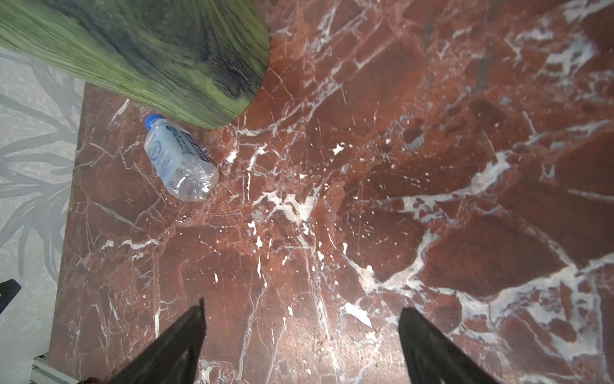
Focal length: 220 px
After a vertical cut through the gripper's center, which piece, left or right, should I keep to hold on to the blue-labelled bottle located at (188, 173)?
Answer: Left
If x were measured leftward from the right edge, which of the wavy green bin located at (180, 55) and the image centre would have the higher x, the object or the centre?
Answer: The object
